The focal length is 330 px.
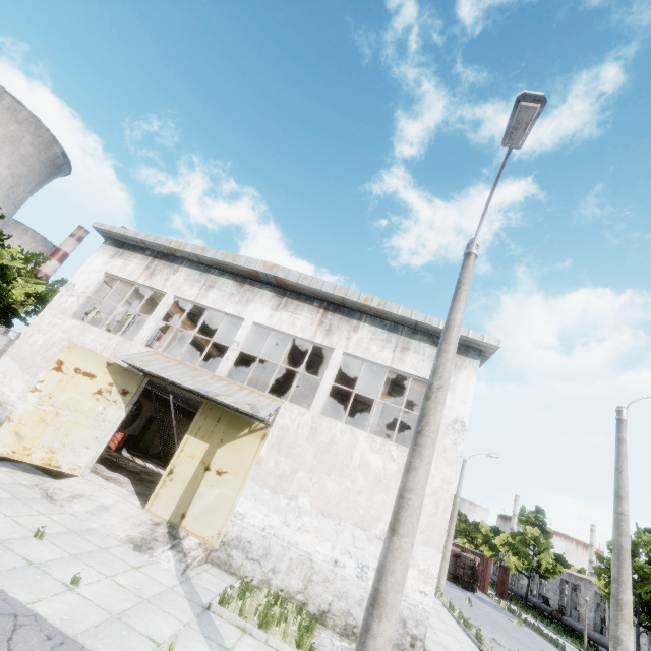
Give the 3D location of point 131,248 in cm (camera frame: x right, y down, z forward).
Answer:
(-969, -384, 1628)

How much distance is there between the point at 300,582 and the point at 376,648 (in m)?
6.77

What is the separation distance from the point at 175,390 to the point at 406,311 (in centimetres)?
968

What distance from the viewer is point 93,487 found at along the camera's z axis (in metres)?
11.0

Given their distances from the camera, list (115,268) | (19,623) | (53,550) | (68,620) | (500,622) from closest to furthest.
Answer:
(19,623) → (68,620) → (53,550) → (115,268) → (500,622)

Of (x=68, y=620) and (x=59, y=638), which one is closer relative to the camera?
(x=59, y=638)

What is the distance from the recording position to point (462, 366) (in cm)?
1230

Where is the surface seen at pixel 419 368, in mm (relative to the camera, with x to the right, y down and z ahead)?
(3582, 1646, 12391)

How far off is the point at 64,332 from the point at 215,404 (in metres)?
8.00

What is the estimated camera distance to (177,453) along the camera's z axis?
11555mm

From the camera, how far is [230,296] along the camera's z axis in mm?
14531

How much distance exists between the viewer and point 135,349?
1362cm

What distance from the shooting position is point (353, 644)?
28.9ft

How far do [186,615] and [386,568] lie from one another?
16.9 ft

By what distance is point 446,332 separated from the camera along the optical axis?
6.10m

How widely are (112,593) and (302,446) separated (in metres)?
6.11

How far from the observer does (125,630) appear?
18.3 ft

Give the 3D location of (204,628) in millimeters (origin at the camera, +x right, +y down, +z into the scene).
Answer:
(-2455, 6163, 6629)

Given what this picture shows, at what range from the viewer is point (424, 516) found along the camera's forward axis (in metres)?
10.2

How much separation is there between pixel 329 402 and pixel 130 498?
2123 cm

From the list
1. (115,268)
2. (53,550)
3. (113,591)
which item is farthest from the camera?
(115,268)

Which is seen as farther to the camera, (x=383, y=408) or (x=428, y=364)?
(x=383, y=408)

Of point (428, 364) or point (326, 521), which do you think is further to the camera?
point (428, 364)
